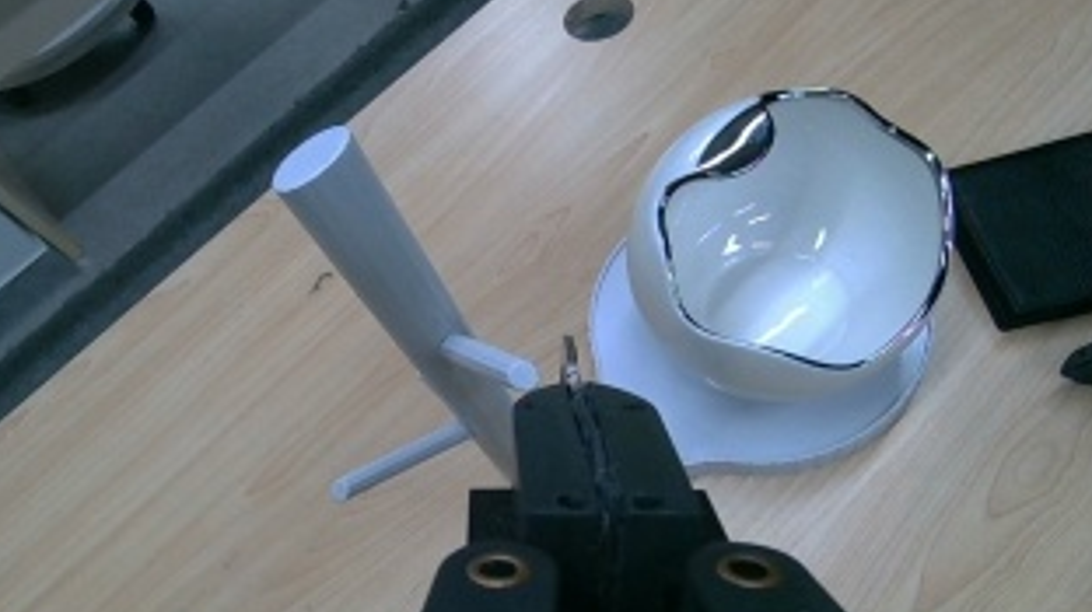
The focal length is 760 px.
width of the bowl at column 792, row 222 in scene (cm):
12.5
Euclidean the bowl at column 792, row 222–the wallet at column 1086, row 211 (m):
0.138
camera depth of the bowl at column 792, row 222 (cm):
37.8
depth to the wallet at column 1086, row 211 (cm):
36.3
